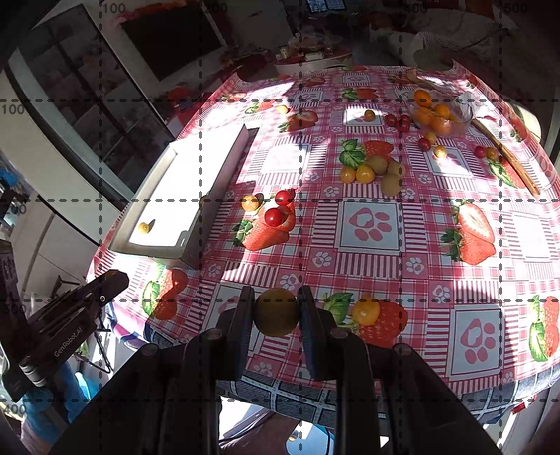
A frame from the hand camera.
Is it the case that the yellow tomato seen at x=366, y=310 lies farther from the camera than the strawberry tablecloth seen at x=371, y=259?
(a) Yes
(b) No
(b) No
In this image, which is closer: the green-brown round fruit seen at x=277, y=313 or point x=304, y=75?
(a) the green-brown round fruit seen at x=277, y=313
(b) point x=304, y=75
(a) the green-brown round fruit seen at x=277, y=313
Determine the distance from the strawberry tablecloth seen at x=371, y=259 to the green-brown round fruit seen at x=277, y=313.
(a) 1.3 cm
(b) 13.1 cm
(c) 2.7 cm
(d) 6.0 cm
(b) 13.1 cm
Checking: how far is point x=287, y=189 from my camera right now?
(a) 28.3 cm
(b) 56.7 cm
(a) 28.3 cm
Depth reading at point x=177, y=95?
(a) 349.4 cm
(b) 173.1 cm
(b) 173.1 cm
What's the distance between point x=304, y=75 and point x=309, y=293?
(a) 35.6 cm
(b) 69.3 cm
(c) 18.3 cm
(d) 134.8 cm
(b) 69.3 cm
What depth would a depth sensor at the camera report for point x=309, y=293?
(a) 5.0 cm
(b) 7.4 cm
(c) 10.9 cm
(c) 10.9 cm
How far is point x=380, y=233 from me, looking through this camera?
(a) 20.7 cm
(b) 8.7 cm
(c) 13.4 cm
(a) 20.7 cm
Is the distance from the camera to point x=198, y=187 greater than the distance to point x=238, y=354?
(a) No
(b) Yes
(b) Yes
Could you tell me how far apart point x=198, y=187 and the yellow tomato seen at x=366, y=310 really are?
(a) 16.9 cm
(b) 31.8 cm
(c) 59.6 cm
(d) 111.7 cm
(b) 31.8 cm
